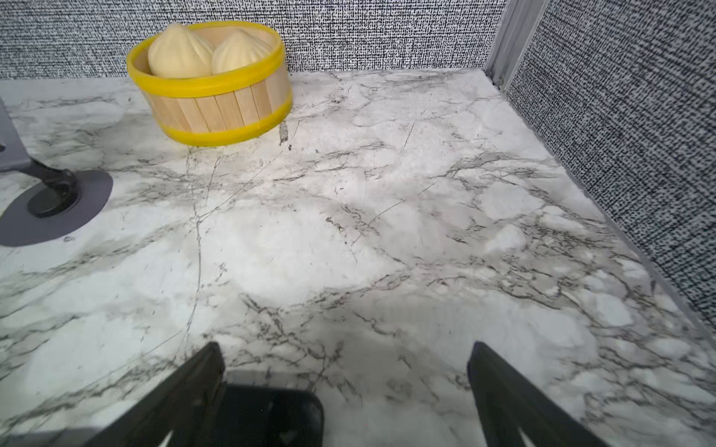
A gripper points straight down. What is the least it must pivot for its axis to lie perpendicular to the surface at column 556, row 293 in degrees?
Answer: 0
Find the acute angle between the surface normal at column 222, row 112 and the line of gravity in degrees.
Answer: 90
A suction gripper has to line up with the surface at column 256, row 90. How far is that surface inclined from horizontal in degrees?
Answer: 89
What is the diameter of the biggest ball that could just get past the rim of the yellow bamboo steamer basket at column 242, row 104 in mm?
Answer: 150
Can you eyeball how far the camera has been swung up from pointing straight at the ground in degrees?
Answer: 38
